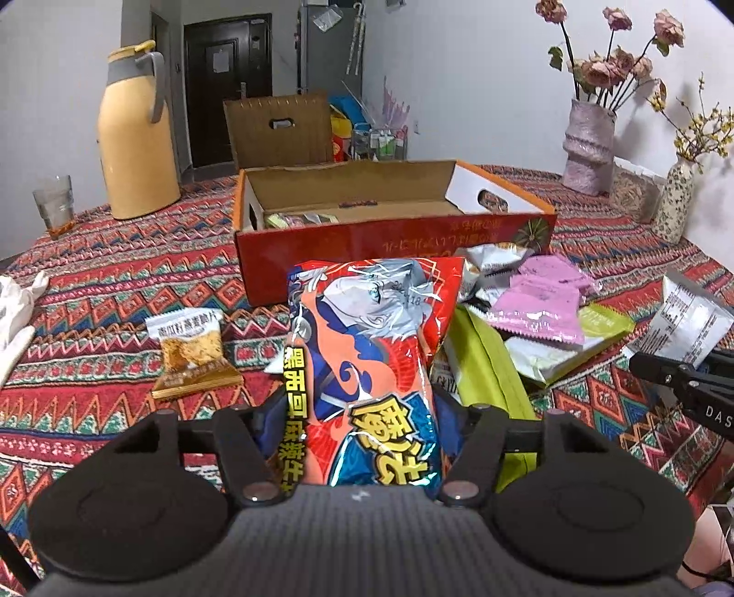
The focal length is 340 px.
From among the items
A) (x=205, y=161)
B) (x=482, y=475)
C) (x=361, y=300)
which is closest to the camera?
(x=482, y=475)

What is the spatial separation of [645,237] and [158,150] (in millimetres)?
919

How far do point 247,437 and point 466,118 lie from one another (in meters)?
1.662

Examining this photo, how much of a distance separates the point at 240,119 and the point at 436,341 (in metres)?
1.169

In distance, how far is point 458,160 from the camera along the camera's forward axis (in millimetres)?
488

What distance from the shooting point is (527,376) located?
19.5cm

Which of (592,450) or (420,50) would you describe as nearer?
(592,450)

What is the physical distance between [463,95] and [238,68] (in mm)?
3758

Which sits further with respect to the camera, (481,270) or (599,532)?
(481,270)

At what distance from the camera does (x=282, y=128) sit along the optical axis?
1087mm

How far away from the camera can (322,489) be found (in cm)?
6.0

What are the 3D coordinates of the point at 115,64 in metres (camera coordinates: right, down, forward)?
(-0.411, -0.406, 0.348)

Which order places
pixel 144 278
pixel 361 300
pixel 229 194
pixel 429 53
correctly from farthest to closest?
pixel 429 53, pixel 229 194, pixel 144 278, pixel 361 300

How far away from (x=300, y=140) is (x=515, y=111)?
825 mm

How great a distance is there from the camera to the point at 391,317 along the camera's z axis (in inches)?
6.00

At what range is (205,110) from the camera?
3729 mm

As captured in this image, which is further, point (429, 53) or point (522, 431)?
point (429, 53)

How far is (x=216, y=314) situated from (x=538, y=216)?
319 mm

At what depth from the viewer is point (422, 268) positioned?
0.165 m

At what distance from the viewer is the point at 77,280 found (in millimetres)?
325

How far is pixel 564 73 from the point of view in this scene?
0.767 m

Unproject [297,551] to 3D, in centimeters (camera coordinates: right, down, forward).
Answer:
(-1.0, 3.8, 4.3)

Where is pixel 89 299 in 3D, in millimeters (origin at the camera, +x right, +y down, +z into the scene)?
(-298, -9, 289)
